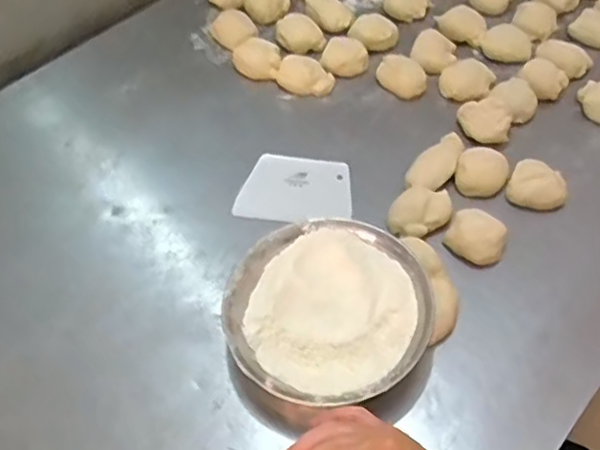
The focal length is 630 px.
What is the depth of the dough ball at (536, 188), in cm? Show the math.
Endpoints: (505, 188), (567, 188)
Real size ≈ 7.0 cm
Size in the image = 567 − 505 = 62 px
Depth = focal length × real size ÷ size in the image = 630 × 7.0 ÷ 62 = 71.1 cm
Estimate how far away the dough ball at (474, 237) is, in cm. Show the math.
Endpoints: (450, 222), (504, 251)
Real size ≈ 6.5 cm
Size in the image = √((504 − 450)² + (251 − 222)²) = 61 px
Depth = focal length × real size ÷ size in the image = 630 × 6.5 ÷ 61 = 67.1 cm
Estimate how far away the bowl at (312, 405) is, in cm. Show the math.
Endpoints: (300, 223), (301, 433)
Real size ≈ 20.3 cm
Size in the image = √((301 − 300)² + (433 − 223)²) = 210 px
Depth = focal length × real size ÷ size in the image = 630 × 20.3 ÷ 210 = 60.9 cm
